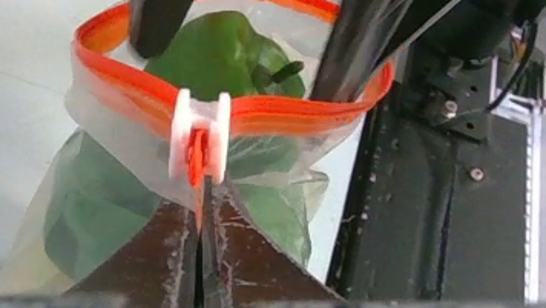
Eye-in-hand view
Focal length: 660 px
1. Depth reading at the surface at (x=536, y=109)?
Approximately 56.7 cm
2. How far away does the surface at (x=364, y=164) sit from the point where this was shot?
Approximately 49.3 cm
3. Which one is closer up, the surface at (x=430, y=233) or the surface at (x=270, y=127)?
The surface at (x=270, y=127)
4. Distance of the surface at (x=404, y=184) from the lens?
Approximately 48.7 cm
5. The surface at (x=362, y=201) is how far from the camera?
Approximately 47.2 cm
